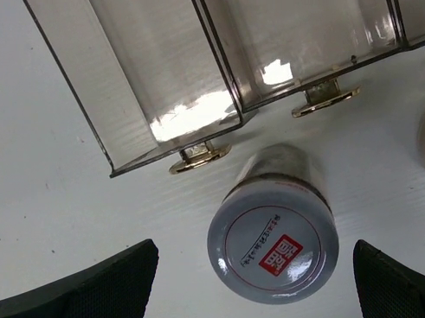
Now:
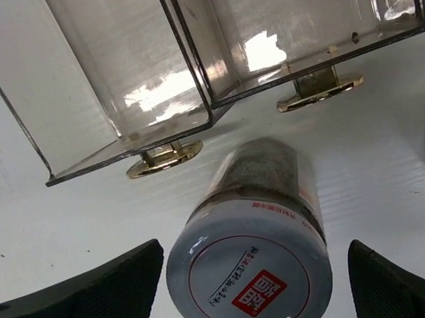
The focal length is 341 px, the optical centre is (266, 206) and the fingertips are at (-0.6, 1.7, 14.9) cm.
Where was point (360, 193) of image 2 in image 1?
[363, 189]
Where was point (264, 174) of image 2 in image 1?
[282, 165]
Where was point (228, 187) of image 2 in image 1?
[254, 175]
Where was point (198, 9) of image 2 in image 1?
[230, 40]
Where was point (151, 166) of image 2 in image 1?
[190, 163]
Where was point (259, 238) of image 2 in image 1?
[281, 207]
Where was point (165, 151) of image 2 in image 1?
[201, 152]
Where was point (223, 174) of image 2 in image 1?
[248, 171]
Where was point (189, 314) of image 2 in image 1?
[224, 276]
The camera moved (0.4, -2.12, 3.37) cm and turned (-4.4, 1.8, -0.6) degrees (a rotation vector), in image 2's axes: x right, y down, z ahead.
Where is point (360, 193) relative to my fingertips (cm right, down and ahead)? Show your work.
In image 1: (363, 189)
Lens distortion: small
Corrected for the turn = (363, 189) rotated by (4.4, -1.8, 0.6) degrees = (352, 164)
Disparity in y = 164 − 193 = -29 px
Pixels from centre = 164 − 206 = -42 px
Depth = (focal length × move down − pixels from centre × move ahead) / disparity = (341 × (-2.12) − (-42) × 3.37) / (-29) = (-722.92 − (-141.54)) / (-29) = -581.38 / (-29) = 20.0 cm
Right of the camera = (x − centre x) × depth / focal length = (360 − 266) × 20.0 / 341 = 5.5 cm
Down from the camera = (y − centre y) × depth / focal length = (193 − 206) × 20.0 / 341 = -0.8 cm
Offset = (right, down, depth) − fingertips = (5.5, -0.8, 20.0) − (-0.6, 1.7, 14.9) = (6.1, -2.5, 5.1) cm
Between the fingers? no
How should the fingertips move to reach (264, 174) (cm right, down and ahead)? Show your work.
In image 1: (282, 165)
Lens distortion: small
Corrected for the turn = (282, 165) rotated by (4.4, -1.8, 0.6) degrees = (272, 138)
Disparity in y = 138 − 174 = -36 px
Pixels from centre = 138 − 206 = -68 px
Depth = (focal length × move down − pixels from centre × move ahead) / disparity = (341 × (-2.12) − (-68) × 3.37) / (-36) = (-722.92 − (-229.16)) / (-36) = -493.76 / (-36) = 13.7 cm
Right of the camera = (x − centre x) × depth / focal length = (264 − 266) × 13.7 / 341 = -0.1 cm
Down from the camera = (y − centre y) × depth / focal length = (174 − 206) × 13.7 / 341 = -1.3 cm
Offset = (right, down, depth) − fingertips = (-0.1, -1.3, 13.7) − (-0.6, 1.7, 14.9) = (0.5, -3.0, -1.2) cm
Between the fingers? no
